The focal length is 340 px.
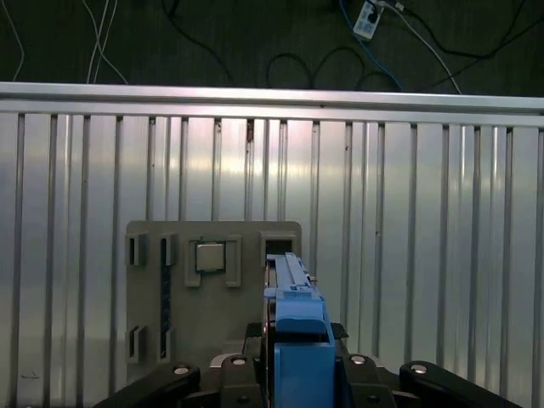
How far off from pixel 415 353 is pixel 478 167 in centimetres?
24.3

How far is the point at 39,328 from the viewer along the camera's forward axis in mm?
404

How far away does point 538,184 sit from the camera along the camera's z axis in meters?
0.414

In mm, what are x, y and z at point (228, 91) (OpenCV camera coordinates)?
(-51, -143, 408)

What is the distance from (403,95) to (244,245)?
265 millimetres

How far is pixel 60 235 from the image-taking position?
1.332 ft

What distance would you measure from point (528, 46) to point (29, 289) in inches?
66.65

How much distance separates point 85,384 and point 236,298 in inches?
8.44

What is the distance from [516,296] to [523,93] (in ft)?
3.949

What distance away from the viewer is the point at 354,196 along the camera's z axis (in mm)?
410

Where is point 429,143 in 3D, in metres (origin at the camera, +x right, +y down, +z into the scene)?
(0.195, -0.081, 0.411)

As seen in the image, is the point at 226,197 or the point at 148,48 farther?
the point at 148,48

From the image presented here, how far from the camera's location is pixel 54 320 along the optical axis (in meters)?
0.404

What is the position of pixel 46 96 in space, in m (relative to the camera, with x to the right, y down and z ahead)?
(-0.273, -0.137, 0.406)

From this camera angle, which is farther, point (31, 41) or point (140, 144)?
point (31, 41)

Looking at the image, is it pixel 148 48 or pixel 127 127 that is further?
pixel 148 48

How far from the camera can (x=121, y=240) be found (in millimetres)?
407

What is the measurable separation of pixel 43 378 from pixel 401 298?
0.446m

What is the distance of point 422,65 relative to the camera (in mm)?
1254

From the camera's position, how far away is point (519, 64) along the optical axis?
126.3 centimetres

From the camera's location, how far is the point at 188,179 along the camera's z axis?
1.338 ft
